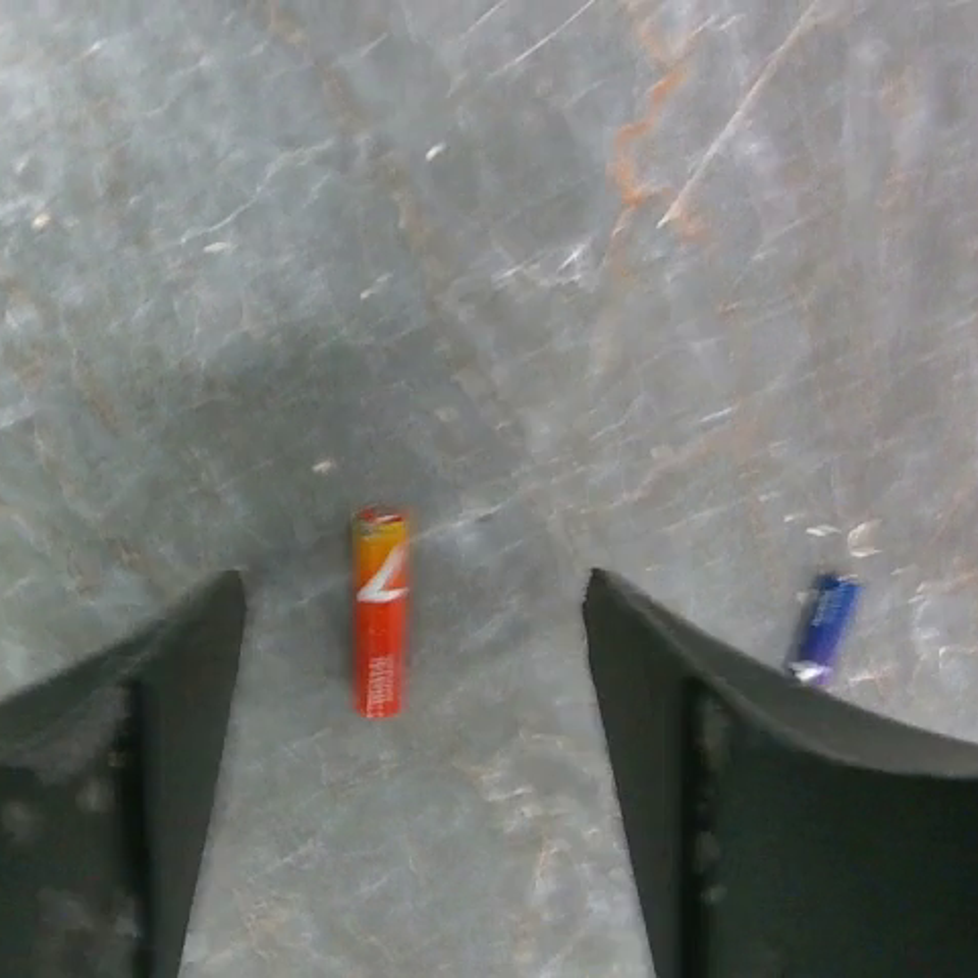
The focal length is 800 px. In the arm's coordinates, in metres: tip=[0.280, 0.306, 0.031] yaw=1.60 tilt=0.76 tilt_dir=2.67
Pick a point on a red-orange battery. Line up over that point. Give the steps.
Red-orange battery: pixel (379, 612)
Going straight down, the gripper lands at: (390, 572)
Gap right in the picture ≈ -0.002 m
Gap up in the picture ≈ -0.008 m
Picture right, in the arm's axes = (cos(yaw), sin(yaw)) = (cos(1.60), sin(1.60)) = (-0.029, 1.000)
Picture up, in the arm's axes = (-sin(yaw), cos(yaw)) = (-1.000, -0.029)
Move = gap right × picture right + gap up × picture up = -0.002 × (-0.029, 1.000) + (-0.008) × (-1.000, -0.029) = (0.008, -0.002) m
Target = tip + move = (0.280, 0.306) + (0.008, -0.002) = (0.288, 0.304) m
Length of the move = √(0.008² + (-0.002)²) = 0.008 m
Lined up before moving (within 0.02 m)? 0.008 < 0.02, so yes
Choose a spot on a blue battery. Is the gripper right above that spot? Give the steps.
Blue battery: pixel (822, 626)
Going straight down, the gripper lands at: (390, 572)
Gap right in the picture ≈ 0.131 m
Gap up in the picture ≈ -0.036 m
Picture right, in the arm's axes = (cos(yaw), sin(yaw)) = (cos(1.60), sin(1.60)) = (-0.029, 1.000)
Picture up, in the arm's axes = (-sin(yaw), cos(yaw)) = (-1.000, -0.029)
Move = gap right × picture right + gap up × picture up = 0.131 × (-0.029, 1.000) + (-0.036) × (-1.000, -0.029) = (0.032, 0.132) m
Target = tip + move = (0.280, 0.306) + (0.032, 0.132) = (0.312, 0.438) m
Length of the move = √(0.032² + 0.132²) = 0.136 m
Lined up (within 0.02 m)? 0.136 ≥ 0.02, so no
